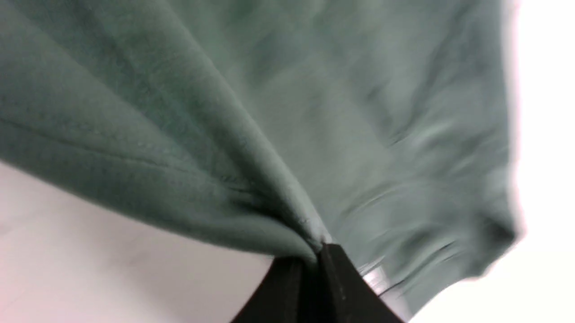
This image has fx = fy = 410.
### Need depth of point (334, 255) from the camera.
about 10.5 cm

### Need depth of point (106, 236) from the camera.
about 17.0 cm

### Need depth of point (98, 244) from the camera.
about 17.2 cm

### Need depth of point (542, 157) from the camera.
about 32.3 cm

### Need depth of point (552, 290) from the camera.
about 35.3 cm

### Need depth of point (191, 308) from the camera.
about 20.0 cm

